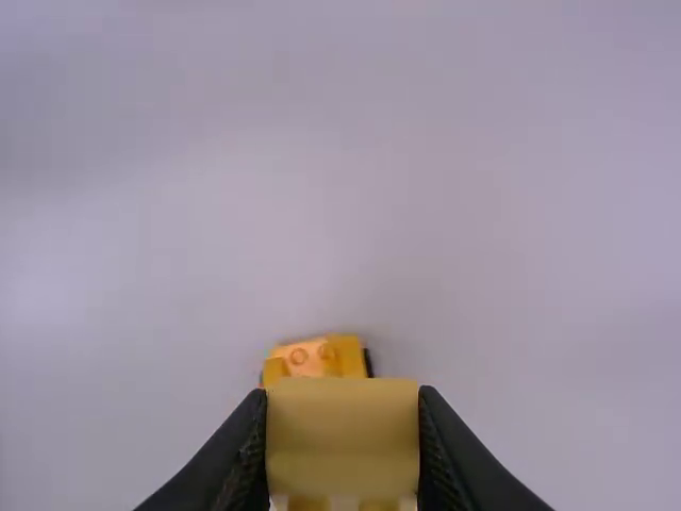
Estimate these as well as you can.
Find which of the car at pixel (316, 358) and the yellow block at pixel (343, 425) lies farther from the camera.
the car

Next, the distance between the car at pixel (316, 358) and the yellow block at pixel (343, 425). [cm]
around 14cm

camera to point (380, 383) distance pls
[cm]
around 9cm

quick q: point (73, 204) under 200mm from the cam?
no

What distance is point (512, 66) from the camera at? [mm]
around 245mm

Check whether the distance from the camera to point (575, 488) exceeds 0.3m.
no

